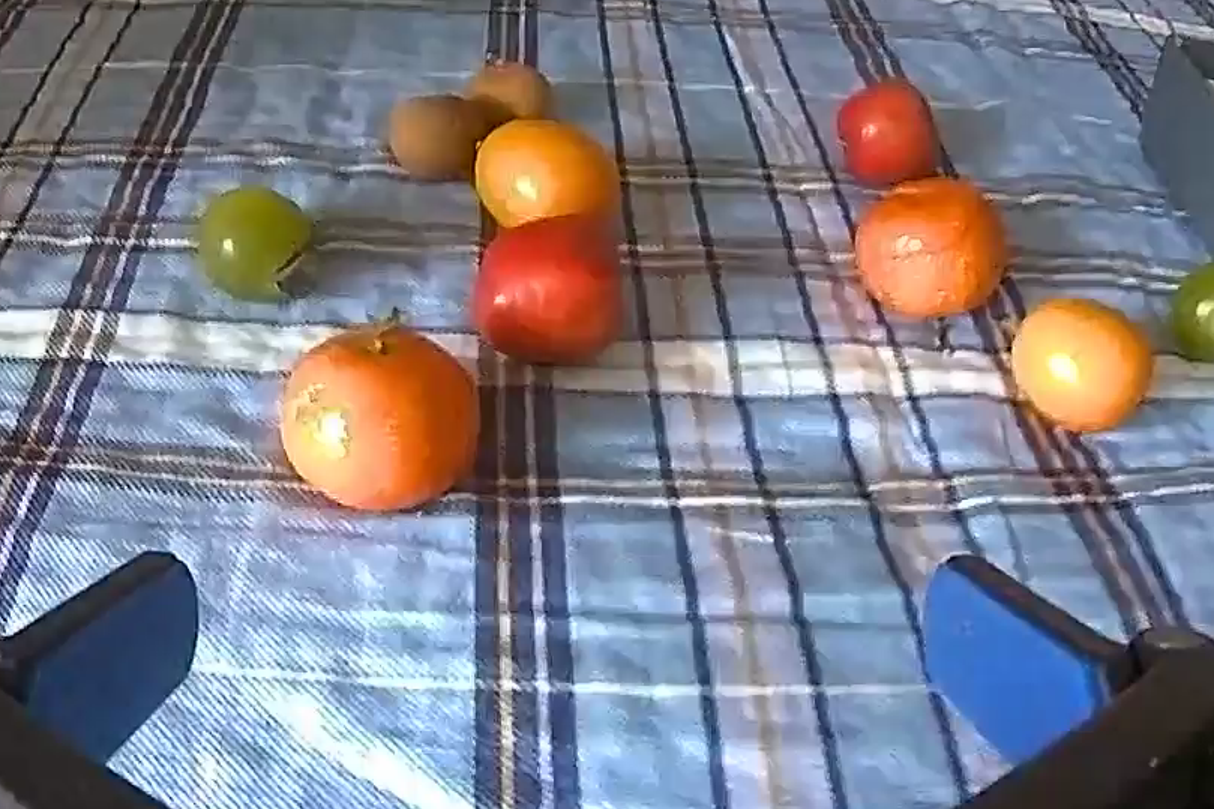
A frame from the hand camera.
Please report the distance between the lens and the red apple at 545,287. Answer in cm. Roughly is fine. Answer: 24 centimeters
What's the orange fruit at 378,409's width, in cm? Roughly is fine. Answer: 4 centimeters
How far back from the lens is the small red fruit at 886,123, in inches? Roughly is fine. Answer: 12 inches
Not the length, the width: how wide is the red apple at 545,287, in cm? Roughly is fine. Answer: 3 centimeters
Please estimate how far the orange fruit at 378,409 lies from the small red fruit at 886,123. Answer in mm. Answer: 176 millimeters
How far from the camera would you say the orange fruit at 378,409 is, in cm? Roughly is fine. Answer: 21 centimeters
